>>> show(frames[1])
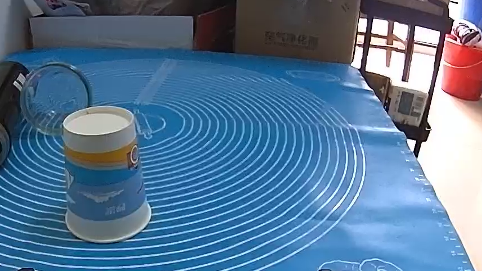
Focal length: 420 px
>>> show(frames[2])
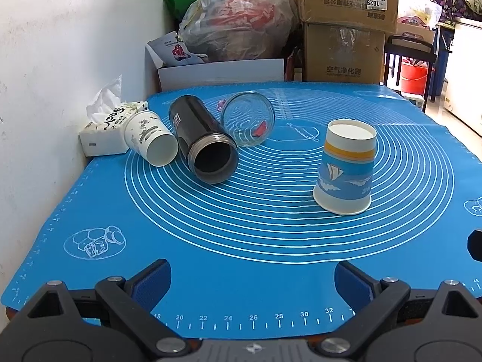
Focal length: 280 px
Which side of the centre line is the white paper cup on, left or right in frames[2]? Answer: Right
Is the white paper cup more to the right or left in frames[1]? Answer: Left
